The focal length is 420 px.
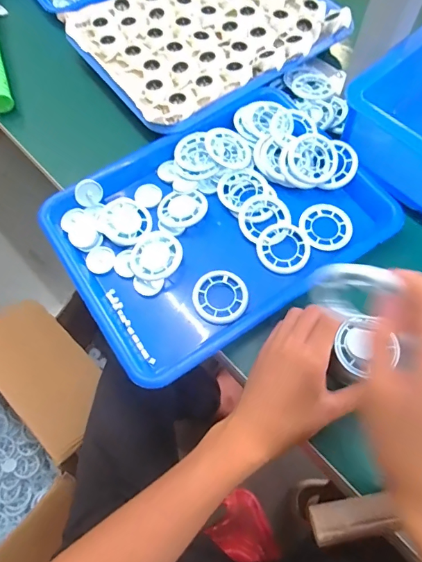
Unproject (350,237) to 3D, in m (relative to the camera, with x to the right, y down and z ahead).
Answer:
(0.154, -0.048, 0.469)

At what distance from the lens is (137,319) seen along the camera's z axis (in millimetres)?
442

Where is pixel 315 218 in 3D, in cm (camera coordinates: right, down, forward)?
(11.8, -7.0, 48.1)

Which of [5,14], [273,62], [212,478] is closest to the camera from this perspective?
[212,478]

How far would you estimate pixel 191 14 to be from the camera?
0.599 metres

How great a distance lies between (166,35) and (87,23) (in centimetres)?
11.9

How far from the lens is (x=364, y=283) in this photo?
27.8 cm

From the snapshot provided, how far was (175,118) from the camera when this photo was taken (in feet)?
1.715

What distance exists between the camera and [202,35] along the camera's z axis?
1.879ft

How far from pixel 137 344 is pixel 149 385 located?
0.053 metres

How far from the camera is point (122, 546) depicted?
0.334 m

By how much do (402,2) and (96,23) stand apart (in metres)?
0.391

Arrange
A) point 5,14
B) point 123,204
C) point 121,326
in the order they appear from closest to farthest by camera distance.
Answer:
point 121,326
point 123,204
point 5,14

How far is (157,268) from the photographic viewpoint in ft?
1.460

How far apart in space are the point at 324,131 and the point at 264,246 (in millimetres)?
174

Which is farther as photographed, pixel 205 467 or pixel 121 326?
pixel 121 326

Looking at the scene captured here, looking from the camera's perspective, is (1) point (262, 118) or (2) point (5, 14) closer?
(1) point (262, 118)

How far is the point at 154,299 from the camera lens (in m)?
0.451

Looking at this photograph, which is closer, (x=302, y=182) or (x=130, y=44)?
(x=302, y=182)

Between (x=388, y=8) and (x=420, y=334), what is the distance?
1.208 feet

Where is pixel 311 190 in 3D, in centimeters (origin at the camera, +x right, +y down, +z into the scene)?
(11.7, -10.5, 49.2)

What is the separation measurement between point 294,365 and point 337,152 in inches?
10.29

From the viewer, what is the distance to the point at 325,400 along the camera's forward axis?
35.7cm
